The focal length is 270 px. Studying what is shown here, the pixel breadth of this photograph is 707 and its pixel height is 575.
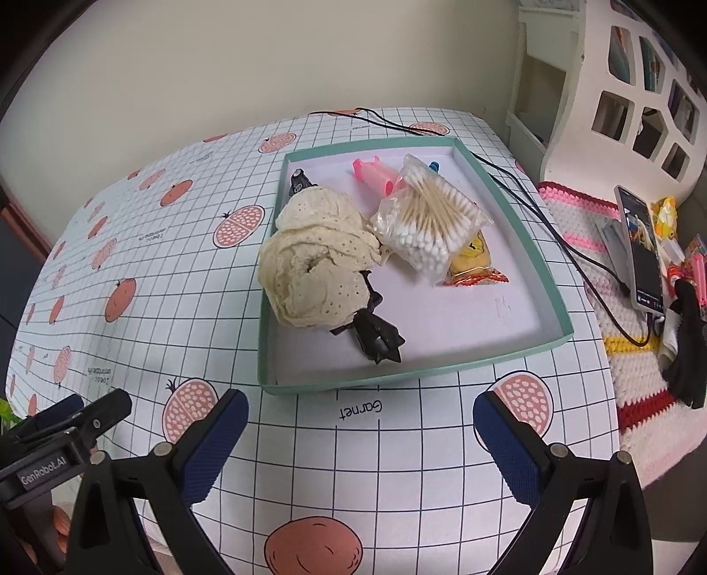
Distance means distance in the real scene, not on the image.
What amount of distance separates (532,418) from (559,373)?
0.150ft

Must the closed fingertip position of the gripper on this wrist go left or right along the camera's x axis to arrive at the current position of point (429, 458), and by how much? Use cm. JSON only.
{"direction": "right", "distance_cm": 4.3}

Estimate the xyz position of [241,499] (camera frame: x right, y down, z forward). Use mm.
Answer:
(-86, 142, 139)

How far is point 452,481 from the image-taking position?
0.463ft

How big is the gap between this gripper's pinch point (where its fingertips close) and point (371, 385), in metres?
0.06

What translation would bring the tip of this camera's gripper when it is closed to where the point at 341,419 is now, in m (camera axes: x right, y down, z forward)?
(-0.015, 0.044, 0.041)

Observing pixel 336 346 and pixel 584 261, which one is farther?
pixel 584 261

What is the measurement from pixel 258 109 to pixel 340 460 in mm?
631

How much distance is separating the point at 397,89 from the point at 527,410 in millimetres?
561

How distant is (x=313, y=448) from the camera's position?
0.527 ft

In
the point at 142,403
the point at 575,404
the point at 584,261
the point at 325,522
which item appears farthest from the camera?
the point at 584,261

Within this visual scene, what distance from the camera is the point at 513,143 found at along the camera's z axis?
448 mm

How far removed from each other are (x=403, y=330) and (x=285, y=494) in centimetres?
14.9

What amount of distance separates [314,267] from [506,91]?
58.2cm

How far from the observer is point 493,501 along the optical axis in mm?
128

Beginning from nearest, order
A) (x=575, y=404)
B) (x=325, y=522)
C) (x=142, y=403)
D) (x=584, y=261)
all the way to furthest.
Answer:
(x=325, y=522), (x=575, y=404), (x=142, y=403), (x=584, y=261)

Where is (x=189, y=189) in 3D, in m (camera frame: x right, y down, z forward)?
(-0.286, -0.183, 0.354)

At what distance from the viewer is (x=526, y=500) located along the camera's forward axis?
5.3 cm

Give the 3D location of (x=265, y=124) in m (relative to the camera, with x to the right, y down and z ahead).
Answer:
(-0.204, -0.371, 0.455)

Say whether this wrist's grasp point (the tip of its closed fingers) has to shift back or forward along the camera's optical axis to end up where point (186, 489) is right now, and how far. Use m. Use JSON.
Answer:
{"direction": "back", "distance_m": 0.080}

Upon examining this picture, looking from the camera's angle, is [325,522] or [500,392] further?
[500,392]

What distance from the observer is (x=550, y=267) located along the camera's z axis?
0.732ft

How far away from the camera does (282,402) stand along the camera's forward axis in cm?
17.9

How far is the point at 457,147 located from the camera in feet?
1.00

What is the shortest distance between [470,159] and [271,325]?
0.960 feet

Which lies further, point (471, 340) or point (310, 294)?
point (471, 340)

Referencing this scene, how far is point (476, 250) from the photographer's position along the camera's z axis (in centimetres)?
20.2
